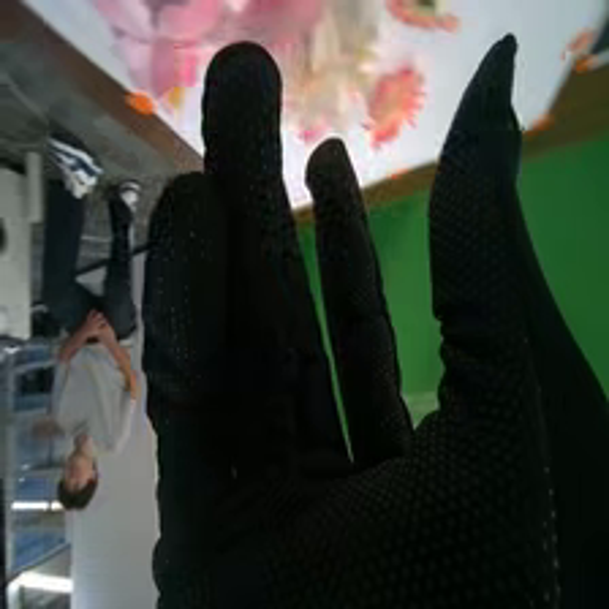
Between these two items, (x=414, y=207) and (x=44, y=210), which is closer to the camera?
(x=414, y=207)

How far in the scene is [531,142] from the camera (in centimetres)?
33.1

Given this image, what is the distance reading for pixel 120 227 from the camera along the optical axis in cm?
215.5

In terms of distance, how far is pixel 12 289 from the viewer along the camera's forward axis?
5.498ft

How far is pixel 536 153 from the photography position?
353mm

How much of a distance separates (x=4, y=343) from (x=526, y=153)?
2362 millimetres

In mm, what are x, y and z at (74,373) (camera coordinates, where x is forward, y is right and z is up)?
(2033, -1553, -268)

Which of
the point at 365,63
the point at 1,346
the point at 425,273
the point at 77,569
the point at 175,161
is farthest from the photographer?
the point at 77,569

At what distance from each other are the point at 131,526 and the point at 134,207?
5.557 ft

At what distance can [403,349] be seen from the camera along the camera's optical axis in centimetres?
119.7

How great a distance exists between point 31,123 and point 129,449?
6.136 ft

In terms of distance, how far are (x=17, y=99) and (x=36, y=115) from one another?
0.088 meters

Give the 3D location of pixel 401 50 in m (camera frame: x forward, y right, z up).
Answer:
(0.208, 0.064, 0.097)

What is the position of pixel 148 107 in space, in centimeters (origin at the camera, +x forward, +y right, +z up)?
(22.1, -11.5, 8.0)

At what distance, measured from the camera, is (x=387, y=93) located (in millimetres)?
239

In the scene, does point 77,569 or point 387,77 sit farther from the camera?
point 77,569

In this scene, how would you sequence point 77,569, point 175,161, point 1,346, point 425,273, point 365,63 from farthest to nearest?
point 77,569
point 1,346
point 425,273
point 175,161
point 365,63

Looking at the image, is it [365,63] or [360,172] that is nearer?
[365,63]

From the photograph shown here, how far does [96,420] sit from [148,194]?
980mm

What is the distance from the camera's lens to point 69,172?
1.715 metres

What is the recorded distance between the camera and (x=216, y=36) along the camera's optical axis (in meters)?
0.174

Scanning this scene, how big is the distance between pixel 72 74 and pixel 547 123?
1.323 feet

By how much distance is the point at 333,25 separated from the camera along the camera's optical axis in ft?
0.595
